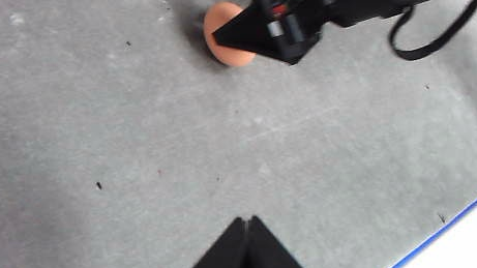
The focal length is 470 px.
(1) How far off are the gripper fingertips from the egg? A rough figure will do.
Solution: 285 mm
